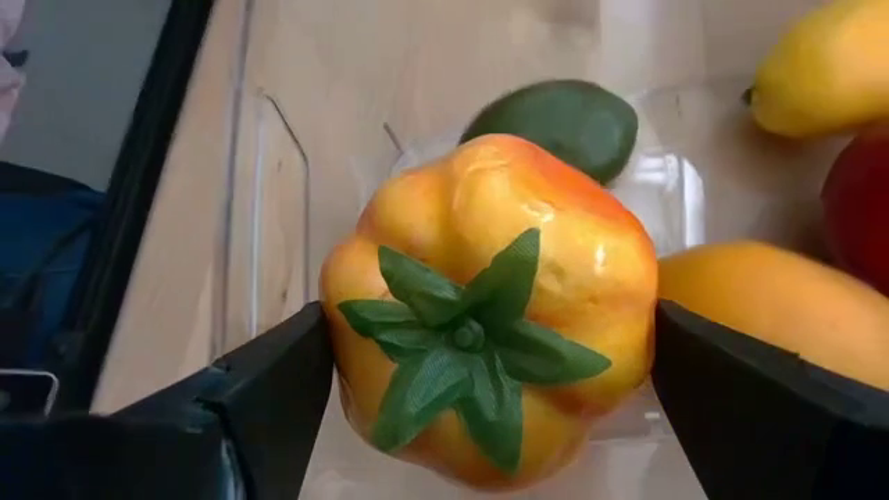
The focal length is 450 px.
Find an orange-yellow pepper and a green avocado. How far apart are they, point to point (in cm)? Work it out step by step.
Orange-yellow pepper: pixel (449, 213), depth ≈ 9.2 cm
Green avocado: pixel (563, 113), depth ≈ 16.3 cm
Gap across the image ≈ 6.0 cm
Depth gap = 16.3 − 9.2 = 7.1 cm
Total distance = √(gap across the image² + depth gap²) = √(6.0² + 7.1²) = 9.3 cm
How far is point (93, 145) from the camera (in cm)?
26.0
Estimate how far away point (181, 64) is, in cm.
26.4
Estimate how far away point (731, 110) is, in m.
0.200
